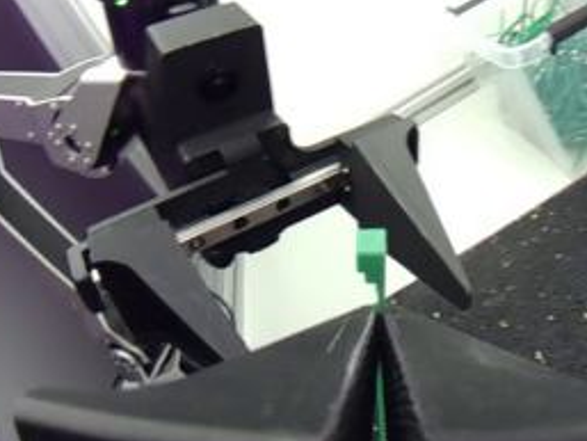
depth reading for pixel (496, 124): 66.8 centimeters
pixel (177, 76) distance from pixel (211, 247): 7.2 centimeters
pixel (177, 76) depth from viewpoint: 18.7 centimeters
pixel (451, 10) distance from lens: 63.0 centimeters
